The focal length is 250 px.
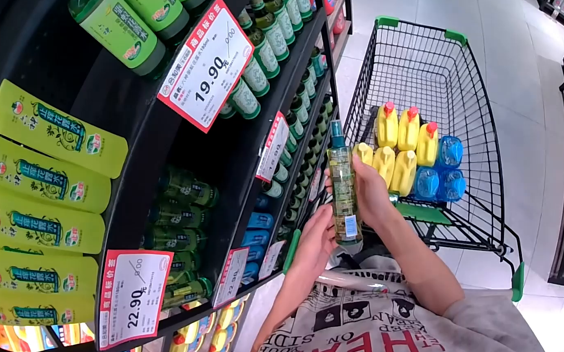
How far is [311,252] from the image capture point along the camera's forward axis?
0.39m

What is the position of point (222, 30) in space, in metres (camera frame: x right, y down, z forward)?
(-0.075, -0.172, 0.258)

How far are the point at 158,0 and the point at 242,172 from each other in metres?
0.37

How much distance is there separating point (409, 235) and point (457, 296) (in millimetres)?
141

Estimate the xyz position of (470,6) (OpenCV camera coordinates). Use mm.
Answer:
(1765, -1591, 1445)

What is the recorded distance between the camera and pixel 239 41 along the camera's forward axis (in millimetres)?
293

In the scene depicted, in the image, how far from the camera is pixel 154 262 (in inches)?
10.45

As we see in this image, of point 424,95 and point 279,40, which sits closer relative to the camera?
point 279,40

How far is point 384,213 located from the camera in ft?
1.24

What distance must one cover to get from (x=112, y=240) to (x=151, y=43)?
0.21m

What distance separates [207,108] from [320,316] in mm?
350

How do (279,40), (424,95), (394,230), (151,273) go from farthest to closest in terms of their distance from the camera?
(424,95)
(279,40)
(394,230)
(151,273)

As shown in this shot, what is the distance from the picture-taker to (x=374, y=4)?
1.71 metres

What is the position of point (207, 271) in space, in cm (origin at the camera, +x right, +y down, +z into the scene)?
(-16.3, 20.7, 49.7)

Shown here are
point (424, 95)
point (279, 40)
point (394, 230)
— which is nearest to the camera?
point (394, 230)

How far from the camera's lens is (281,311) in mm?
376

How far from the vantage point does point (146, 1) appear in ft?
0.61

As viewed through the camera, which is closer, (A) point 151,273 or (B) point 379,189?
(A) point 151,273

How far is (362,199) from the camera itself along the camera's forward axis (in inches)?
16.18

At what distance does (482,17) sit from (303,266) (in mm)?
2586

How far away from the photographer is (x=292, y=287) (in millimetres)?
383

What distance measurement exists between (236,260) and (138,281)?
276mm
